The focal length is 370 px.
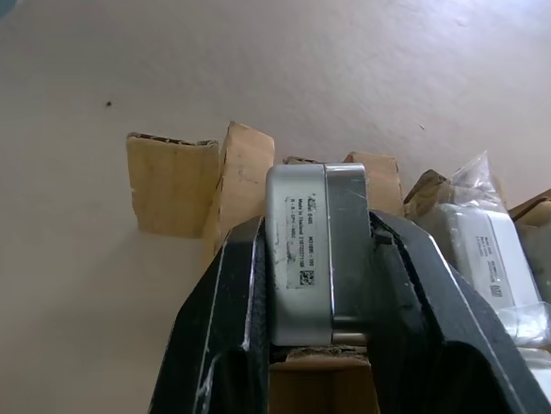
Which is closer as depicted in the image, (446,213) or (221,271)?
(221,271)

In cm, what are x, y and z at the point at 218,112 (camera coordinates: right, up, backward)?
(-2.4, 4.0, -15.7)

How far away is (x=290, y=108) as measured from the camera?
0.170 m

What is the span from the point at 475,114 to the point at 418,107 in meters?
0.035

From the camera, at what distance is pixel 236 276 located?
0.068m

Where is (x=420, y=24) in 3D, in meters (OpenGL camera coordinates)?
(0.091, 0.115, -0.230)

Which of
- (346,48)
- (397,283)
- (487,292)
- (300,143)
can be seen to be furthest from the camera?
(346,48)

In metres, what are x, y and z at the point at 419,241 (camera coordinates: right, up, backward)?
(0.029, -0.007, -0.074)

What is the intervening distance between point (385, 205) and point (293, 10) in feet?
0.462

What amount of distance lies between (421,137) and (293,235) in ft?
0.419

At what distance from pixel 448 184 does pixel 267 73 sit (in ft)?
0.334

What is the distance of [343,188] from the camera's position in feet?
0.281

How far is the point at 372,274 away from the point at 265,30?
0.158m

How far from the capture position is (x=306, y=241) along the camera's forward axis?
80mm

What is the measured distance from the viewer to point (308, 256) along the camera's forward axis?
7.8cm

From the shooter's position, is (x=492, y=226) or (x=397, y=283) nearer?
(x=397, y=283)

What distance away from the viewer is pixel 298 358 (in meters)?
0.081

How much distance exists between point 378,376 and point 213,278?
37mm

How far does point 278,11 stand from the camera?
20.1 centimetres

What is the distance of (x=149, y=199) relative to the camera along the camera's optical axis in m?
0.112

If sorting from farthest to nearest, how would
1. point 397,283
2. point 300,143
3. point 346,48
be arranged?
point 346,48
point 300,143
point 397,283

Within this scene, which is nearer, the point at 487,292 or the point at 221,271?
the point at 221,271

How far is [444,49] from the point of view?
22.2 centimetres
